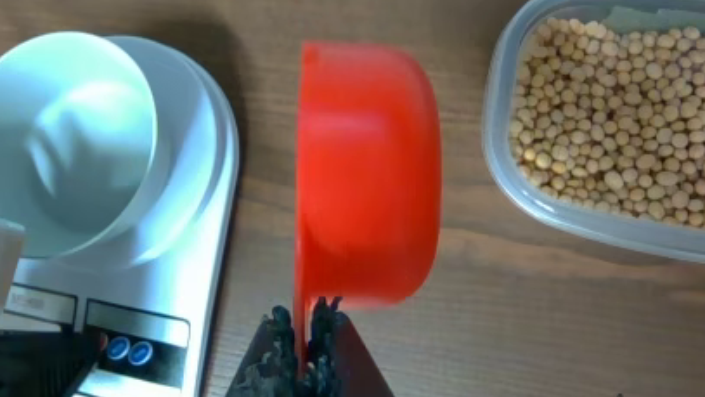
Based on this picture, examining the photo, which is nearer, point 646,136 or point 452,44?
point 646,136

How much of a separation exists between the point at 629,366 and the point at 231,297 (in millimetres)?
215

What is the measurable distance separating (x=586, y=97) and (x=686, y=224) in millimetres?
71

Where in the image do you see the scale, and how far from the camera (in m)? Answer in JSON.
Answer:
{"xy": [200, 201], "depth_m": 0.307}

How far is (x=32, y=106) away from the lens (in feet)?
1.01

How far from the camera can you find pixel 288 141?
0.34 metres

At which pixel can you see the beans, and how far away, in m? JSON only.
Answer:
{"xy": [676, 120], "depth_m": 0.273}

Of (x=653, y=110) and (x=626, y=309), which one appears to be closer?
(x=653, y=110)

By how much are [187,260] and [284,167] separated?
8.0 cm

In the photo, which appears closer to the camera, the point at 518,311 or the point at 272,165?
the point at 518,311

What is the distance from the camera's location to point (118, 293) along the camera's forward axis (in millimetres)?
317

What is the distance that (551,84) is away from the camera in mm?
274

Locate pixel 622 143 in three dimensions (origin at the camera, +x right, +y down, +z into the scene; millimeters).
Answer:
(124, -26, 274)

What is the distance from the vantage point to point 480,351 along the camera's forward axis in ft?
1.04

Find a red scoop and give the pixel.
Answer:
[368,174]

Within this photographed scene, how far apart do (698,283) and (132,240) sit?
0.982 feet

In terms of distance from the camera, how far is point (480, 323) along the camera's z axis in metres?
0.32

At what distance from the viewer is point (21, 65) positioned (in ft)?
0.93

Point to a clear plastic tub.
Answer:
(503, 80)

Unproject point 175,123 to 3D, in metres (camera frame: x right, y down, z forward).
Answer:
(-0.101, -0.042, 0.310)

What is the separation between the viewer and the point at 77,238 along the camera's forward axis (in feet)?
0.96
